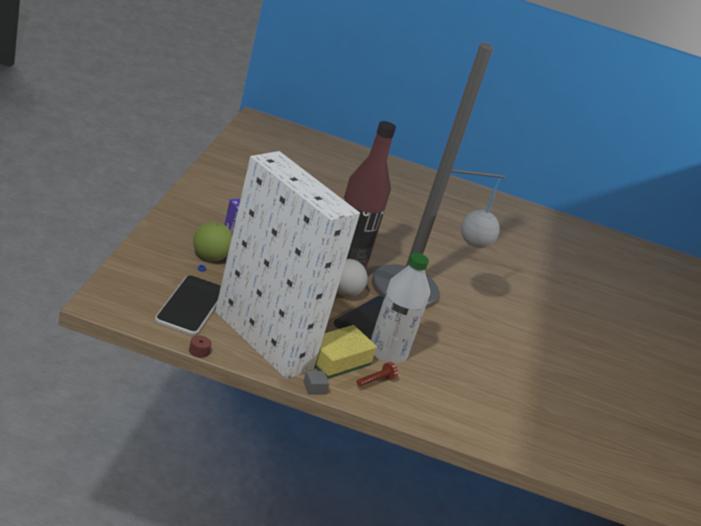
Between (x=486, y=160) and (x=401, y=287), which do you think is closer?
(x=401, y=287)

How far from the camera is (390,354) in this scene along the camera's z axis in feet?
5.593

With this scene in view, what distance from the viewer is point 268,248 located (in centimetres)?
157.4

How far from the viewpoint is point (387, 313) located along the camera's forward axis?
5.503 feet

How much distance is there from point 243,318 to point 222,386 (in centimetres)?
99.7

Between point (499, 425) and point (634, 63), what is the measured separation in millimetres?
922

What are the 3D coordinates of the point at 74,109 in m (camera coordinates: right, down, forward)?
(-0.969, -0.541, 3.670)

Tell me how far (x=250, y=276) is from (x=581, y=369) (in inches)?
24.66

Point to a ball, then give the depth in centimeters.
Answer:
(352, 279), 180.3 centimeters

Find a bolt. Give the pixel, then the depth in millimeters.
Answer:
(385, 372), 1656 millimeters

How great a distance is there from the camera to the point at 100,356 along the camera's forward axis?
102.05 inches

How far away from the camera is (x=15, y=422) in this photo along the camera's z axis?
233.2 centimetres

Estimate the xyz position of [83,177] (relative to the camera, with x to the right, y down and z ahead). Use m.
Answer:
(-0.842, -0.268, 3.293)

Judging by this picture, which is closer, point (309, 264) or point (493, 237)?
point (309, 264)

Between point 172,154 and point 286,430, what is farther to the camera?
point 172,154

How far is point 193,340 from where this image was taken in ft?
5.244

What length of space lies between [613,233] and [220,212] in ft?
2.986

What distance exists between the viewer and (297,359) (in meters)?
1.599

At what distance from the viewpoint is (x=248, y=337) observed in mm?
1656
